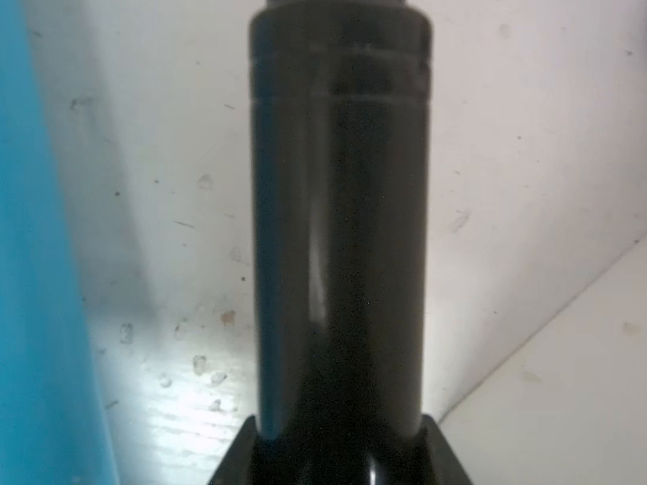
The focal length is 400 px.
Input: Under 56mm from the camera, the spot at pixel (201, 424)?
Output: no
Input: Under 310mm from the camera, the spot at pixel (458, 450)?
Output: yes
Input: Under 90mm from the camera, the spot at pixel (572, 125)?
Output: no
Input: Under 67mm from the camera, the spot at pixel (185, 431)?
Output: no
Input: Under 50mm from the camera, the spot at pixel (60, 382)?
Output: no
